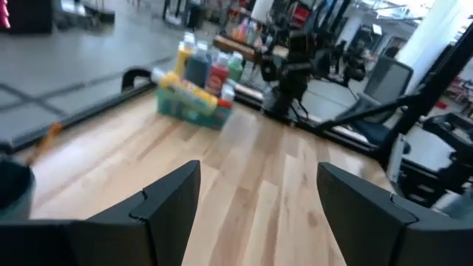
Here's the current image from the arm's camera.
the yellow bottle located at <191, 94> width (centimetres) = 5
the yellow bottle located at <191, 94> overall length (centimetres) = 17
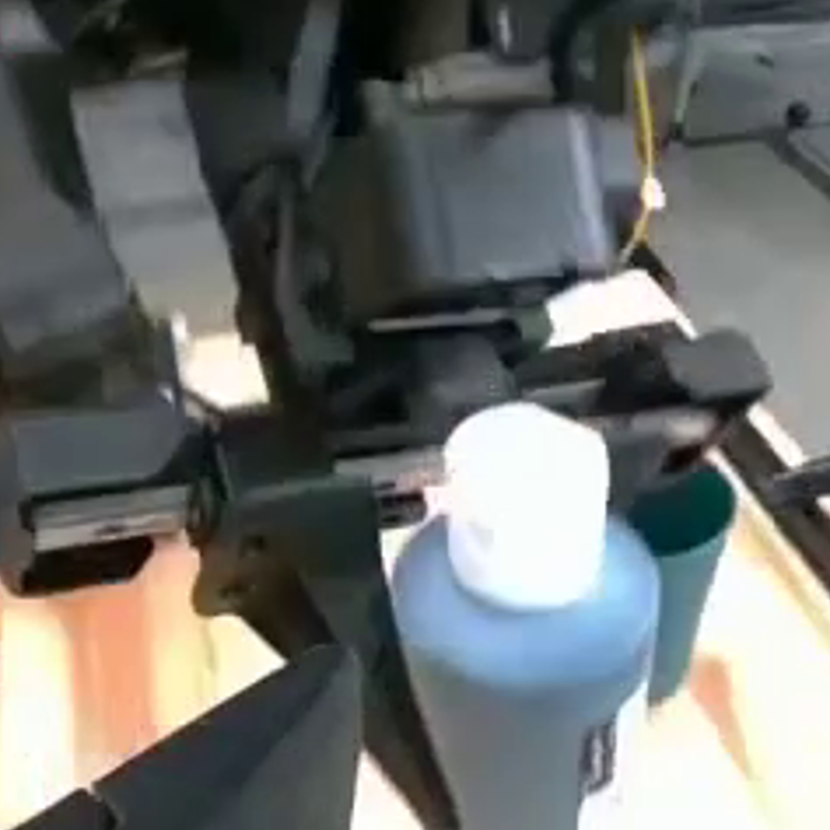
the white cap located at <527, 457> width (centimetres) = 3
